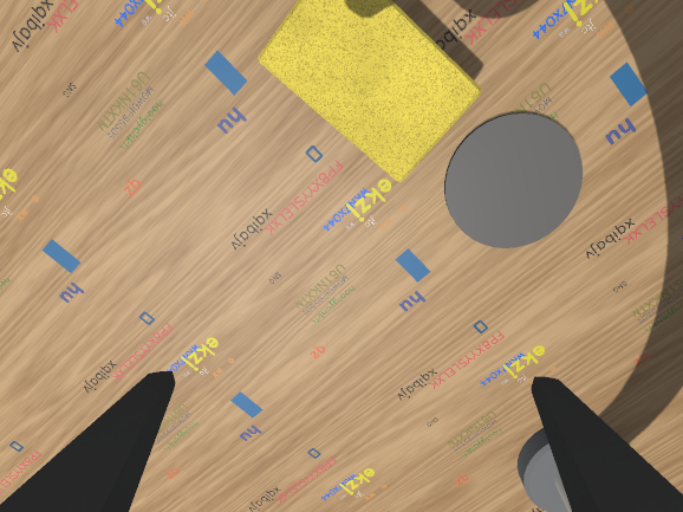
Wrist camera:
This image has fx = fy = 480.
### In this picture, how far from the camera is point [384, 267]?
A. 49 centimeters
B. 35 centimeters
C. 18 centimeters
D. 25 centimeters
B. 35 centimeters

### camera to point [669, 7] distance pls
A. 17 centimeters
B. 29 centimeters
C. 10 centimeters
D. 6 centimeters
B. 29 centimeters

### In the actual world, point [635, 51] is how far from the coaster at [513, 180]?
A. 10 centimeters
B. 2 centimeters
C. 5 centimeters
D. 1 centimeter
A. 10 centimeters

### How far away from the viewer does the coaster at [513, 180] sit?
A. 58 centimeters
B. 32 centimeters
B. 32 centimeters

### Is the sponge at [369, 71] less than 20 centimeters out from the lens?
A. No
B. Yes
A. No

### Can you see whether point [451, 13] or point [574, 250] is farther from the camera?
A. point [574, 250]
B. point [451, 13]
A. point [574, 250]

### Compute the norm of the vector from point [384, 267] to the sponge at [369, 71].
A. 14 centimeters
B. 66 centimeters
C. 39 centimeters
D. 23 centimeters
A. 14 centimeters

